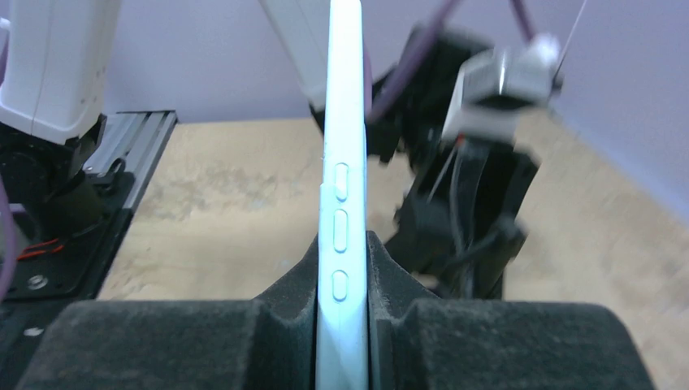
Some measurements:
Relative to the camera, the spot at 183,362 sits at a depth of 0.031 m.
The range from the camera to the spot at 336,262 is 0.090 m.
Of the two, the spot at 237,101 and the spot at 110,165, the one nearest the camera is the spot at 110,165.
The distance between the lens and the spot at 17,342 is 0.301 m.
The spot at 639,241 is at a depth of 0.421 m.
